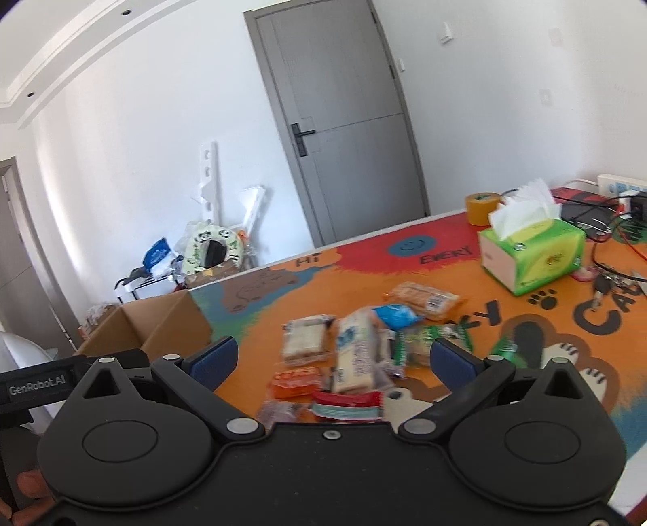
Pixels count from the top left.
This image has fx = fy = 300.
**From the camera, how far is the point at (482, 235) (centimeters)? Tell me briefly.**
From the lens, the point at (482, 235) is about 37.6 centimeters away.

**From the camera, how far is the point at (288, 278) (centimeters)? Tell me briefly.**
From the lens, the point at (288, 278) is about 58.2 centimeters away.

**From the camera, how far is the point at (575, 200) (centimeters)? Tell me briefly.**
From the lens, the point at (575, 200) is about 52.5 centimeters away.

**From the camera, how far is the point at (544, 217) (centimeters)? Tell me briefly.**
From the lens, the point at (544, 217) is about 33.0 centimeters away.

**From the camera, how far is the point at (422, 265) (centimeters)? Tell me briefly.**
From the lens, the point at (422, 265) is about 47.4 centimeters away.

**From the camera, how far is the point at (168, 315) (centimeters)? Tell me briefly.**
From the lens, the point at (168, 315) is about 32.2 centimeters away.

